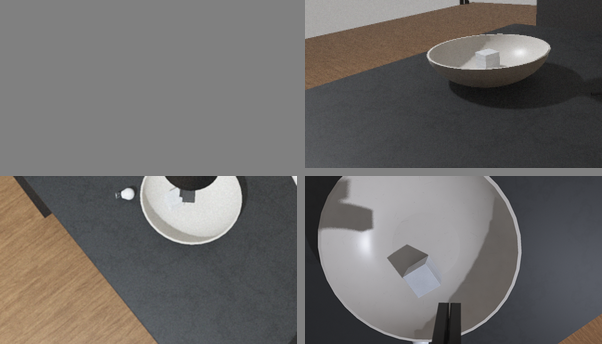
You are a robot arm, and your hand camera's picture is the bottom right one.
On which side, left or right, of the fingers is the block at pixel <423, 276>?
Left
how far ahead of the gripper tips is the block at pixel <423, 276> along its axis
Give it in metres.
0.083 m
